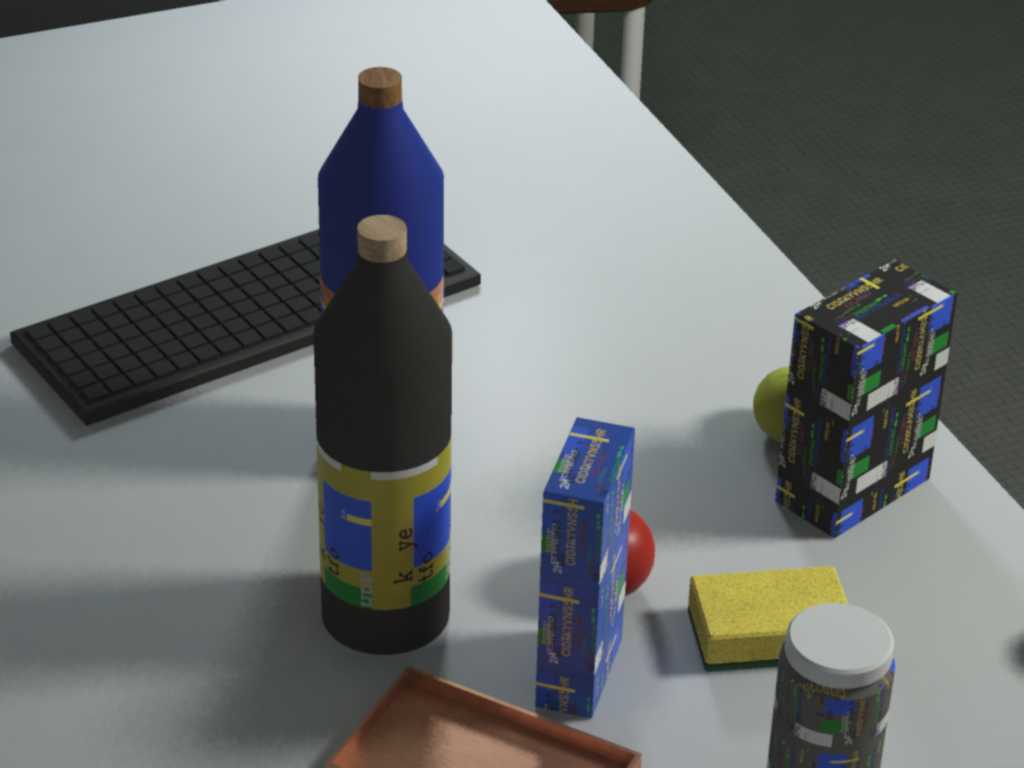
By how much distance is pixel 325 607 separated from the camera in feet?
5.534

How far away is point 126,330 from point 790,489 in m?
0.538

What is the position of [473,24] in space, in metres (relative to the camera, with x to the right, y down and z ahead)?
(-0.037, -0.349, 2.420)

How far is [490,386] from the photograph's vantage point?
1.932 metres

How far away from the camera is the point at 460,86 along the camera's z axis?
7.608ft

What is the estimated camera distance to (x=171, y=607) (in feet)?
5.619

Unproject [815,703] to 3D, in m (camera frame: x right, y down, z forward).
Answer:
(0.179, 0.189, 1.475)

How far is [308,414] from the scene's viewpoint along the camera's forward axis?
6.224 feet

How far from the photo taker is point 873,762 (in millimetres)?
1513

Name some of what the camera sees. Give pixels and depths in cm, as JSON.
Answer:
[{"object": "sponge", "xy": [754, 612], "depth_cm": 167.4}, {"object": "keyboard", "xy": [189, 328], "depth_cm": 195.7}]

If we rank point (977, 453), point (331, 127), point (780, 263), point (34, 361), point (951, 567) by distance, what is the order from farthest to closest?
point (977, 453) > point (331, 127) > point (780, 263) > point (34, 361) > point (951, 567)

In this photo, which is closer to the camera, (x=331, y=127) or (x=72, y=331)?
(x=72, y=331)

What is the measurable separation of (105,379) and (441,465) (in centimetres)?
39.7

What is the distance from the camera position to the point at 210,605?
171.5 centimetres

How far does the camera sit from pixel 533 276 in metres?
2.060

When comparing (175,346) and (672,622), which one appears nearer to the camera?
(672,622)

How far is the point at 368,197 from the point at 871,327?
356 mm

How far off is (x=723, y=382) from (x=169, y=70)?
686mm
